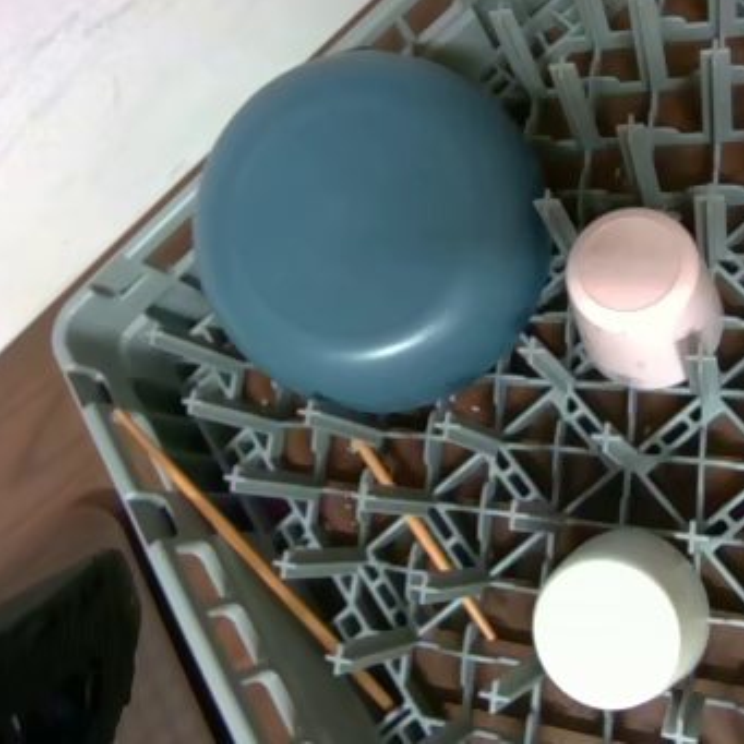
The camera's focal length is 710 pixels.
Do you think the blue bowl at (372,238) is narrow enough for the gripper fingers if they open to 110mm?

No

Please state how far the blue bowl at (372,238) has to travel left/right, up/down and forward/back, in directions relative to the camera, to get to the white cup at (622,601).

Right 108mm / down 152mm / back 78mm

